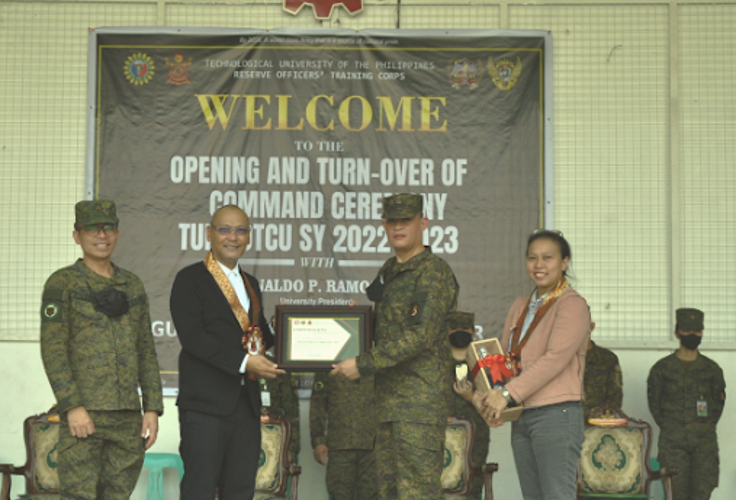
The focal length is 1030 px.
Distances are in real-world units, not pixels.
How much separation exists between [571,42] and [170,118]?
2.81 m

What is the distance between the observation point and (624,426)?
6.48 m

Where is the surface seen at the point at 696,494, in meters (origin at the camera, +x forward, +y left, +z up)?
(6.54, -2.02, -1.51)

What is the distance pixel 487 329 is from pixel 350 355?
2.51 meters

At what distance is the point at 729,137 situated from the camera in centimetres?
721

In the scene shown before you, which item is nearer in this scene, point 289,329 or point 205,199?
point 289,329

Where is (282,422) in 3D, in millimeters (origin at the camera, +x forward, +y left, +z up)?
(6432, 536, -1075)

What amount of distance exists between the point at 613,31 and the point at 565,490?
401 cm

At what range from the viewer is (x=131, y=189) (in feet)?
22.5

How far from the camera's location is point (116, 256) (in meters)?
6.78

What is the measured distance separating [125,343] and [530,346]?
176 centimetres

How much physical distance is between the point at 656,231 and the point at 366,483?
2.64 meters

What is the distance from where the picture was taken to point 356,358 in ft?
14.4

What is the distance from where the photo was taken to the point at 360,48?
277 inches

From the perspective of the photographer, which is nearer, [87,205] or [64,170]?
[87,205]

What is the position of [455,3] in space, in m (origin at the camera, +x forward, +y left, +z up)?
(7.15, -0.60, 1.70)

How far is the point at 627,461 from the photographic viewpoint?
6407mm

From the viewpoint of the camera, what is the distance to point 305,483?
22.4ft

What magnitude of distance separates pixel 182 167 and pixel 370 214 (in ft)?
4.31

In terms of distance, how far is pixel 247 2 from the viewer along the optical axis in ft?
23.2

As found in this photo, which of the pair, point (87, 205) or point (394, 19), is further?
point (394, 19)
